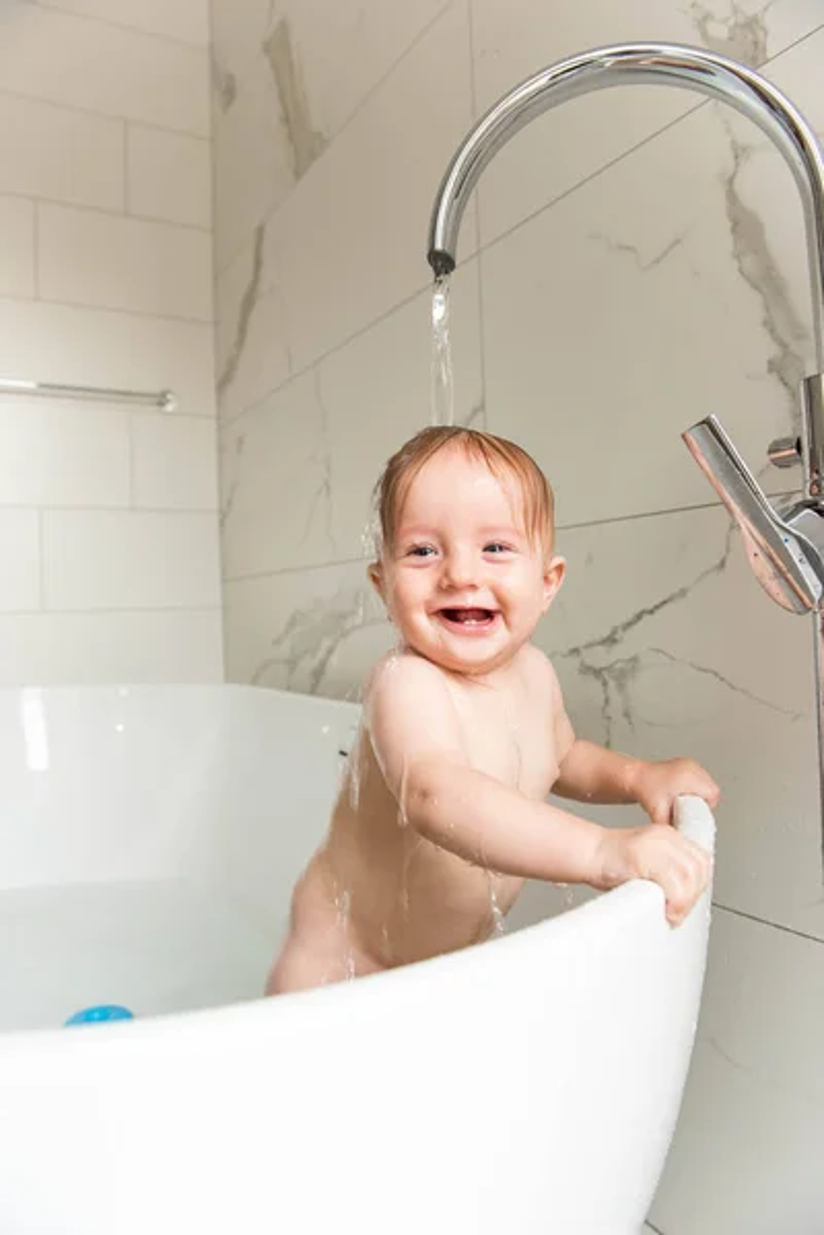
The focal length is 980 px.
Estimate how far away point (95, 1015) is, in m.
1.14
